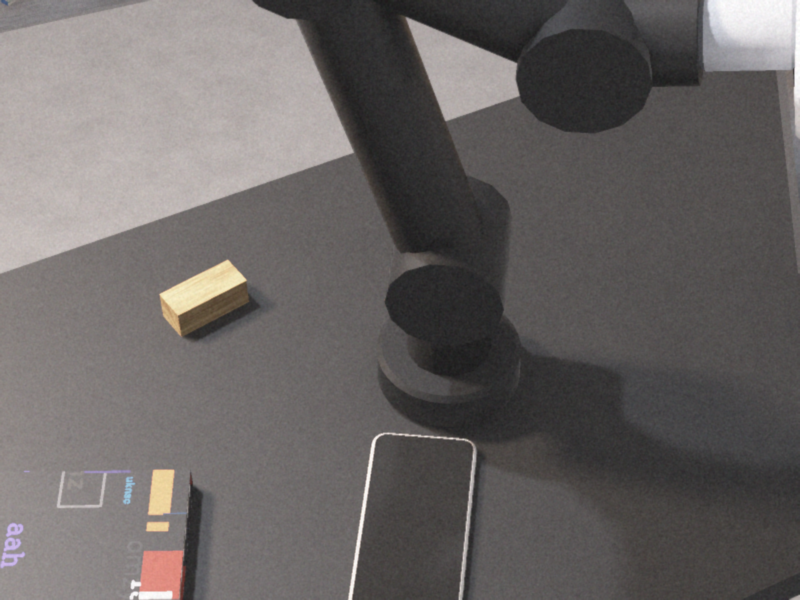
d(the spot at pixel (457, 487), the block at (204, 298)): 0.26m.
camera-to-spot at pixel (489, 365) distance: 1.22m.
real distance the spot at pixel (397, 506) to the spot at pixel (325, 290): 0.22m.
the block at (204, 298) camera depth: 1.28m.
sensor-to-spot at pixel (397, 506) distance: 1.17m.
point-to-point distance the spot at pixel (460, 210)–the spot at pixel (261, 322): 0.25m.
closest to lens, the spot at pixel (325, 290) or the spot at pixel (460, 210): The spot at pixel (460, 210).
